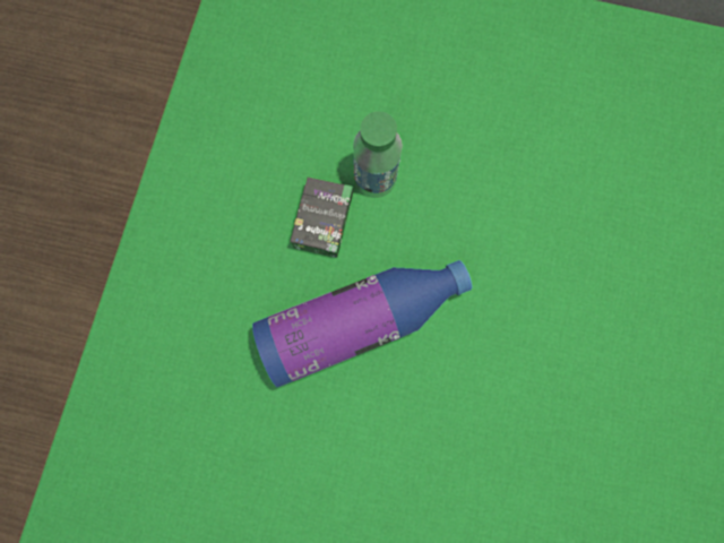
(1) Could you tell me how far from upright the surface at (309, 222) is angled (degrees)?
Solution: 90
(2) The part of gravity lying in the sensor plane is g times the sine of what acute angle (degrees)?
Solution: 11
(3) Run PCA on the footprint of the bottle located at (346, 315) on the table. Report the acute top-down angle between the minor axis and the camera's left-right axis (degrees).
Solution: 69
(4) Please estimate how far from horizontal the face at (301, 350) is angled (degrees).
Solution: 20
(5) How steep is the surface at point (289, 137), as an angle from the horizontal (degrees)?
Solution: 0
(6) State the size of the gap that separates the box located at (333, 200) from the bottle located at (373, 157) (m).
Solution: 0.008
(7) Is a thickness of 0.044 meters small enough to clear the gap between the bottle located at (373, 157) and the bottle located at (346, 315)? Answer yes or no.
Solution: yes
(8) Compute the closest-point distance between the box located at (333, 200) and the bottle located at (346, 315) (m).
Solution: 0.034
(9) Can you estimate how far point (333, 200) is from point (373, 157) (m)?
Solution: 0.075
